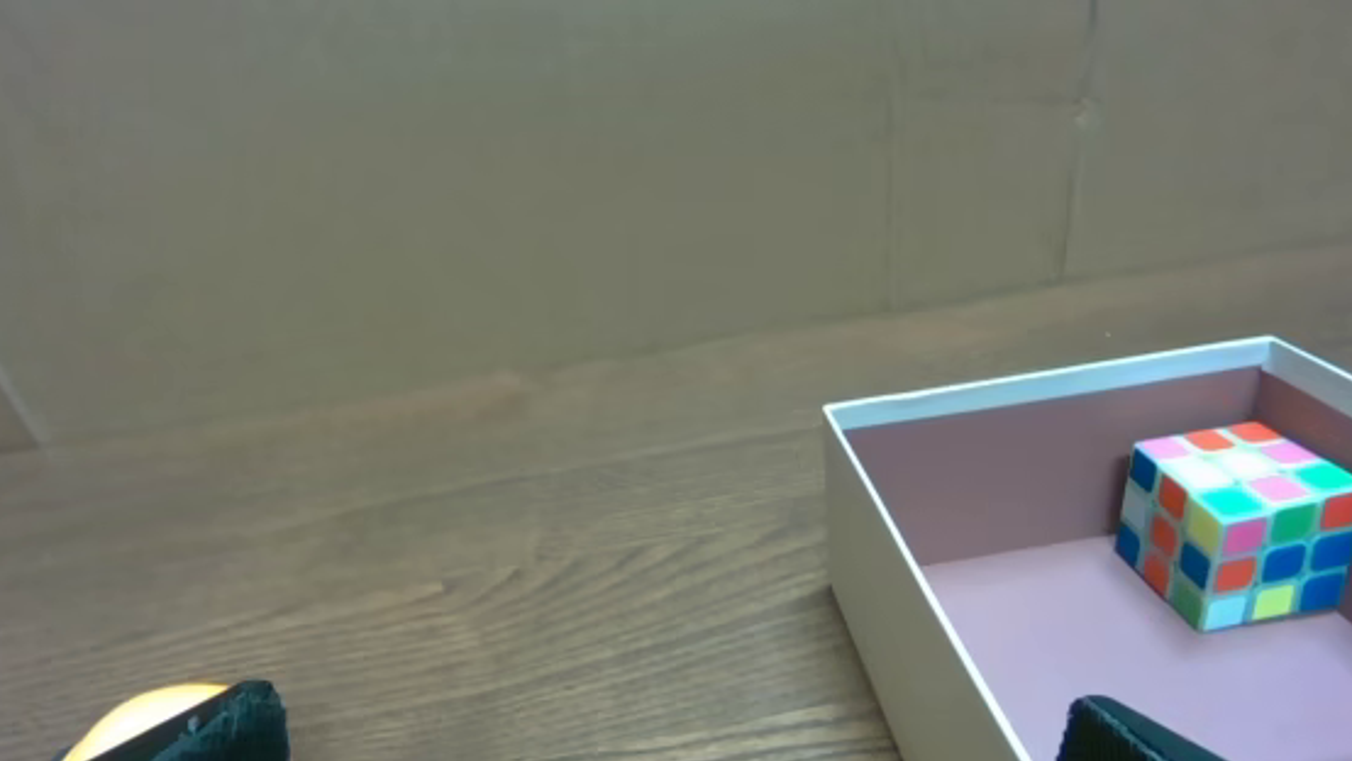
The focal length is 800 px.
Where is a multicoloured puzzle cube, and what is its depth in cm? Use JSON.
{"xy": [1238, 537], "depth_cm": 28.5}
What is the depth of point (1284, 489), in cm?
28.7
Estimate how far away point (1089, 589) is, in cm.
33.5
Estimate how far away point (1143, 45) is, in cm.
54.7
